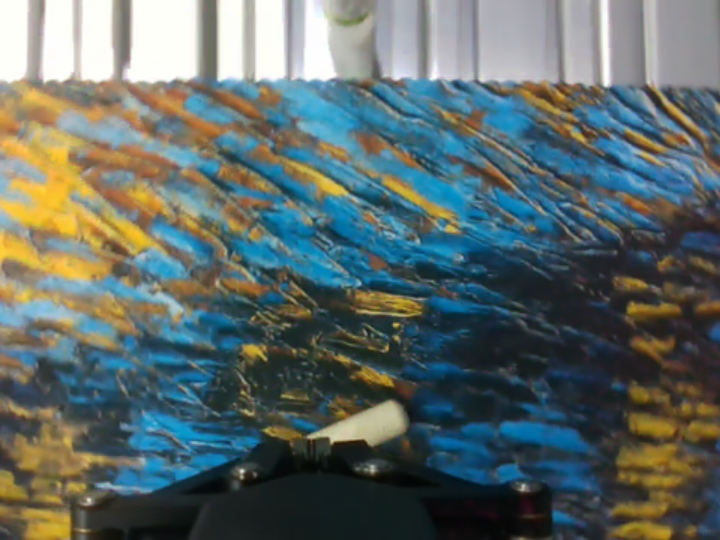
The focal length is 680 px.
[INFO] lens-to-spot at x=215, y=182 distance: 29.7 cm.
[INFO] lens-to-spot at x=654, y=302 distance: 31.7 cm.
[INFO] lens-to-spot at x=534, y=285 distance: 31.1 cm.
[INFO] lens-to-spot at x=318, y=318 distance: 30.0 cm.
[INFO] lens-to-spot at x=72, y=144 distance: 29.1 cm.
